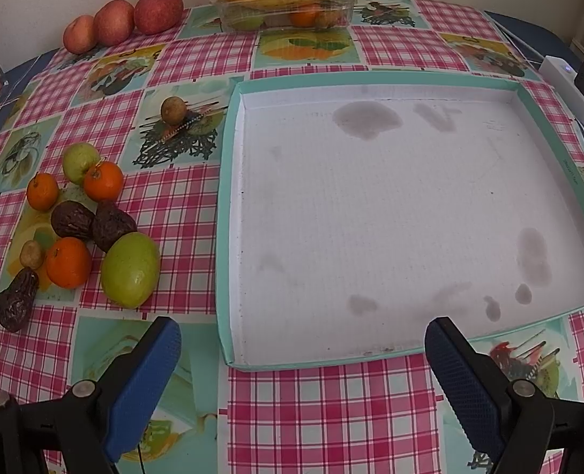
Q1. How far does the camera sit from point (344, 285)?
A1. 19.9 centimeters.

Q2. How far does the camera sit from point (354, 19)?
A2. 37.2 centimeters.

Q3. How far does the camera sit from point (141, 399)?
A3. 7.6 centimeters.

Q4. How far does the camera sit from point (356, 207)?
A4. 22.4 centimeters.

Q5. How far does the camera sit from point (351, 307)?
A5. 19.3 centimeters.

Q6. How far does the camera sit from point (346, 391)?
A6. 17.0 centimeters.

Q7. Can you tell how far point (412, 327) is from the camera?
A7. 18.4 centimeters.

